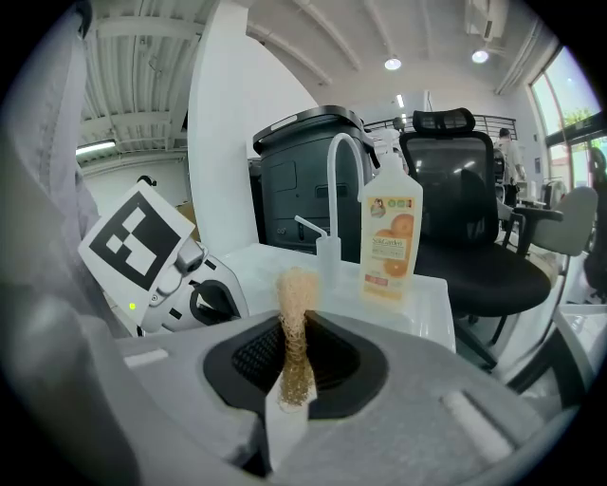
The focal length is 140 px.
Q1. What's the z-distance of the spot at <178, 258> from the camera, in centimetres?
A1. Approximately 10.0 cm.

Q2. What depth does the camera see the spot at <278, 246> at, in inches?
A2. About 29.1 in from the camera.

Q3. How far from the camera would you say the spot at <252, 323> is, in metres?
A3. It's roughly 0.079 m from the lens.

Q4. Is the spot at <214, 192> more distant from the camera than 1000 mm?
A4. Nope

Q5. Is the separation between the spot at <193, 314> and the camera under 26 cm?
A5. Yep

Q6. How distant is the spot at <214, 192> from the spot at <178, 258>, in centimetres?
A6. About 56.7 cm.

